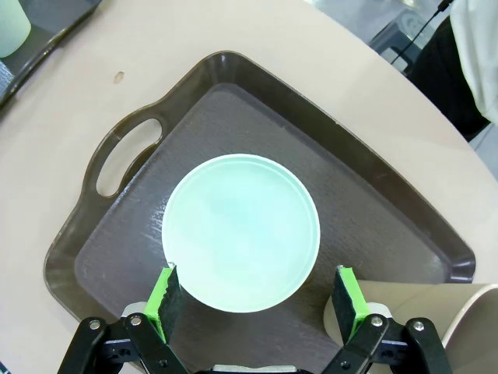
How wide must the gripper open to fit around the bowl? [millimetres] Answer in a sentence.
I'd put it at 113 mm.
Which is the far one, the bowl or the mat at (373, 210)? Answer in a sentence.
The mat is deeper.
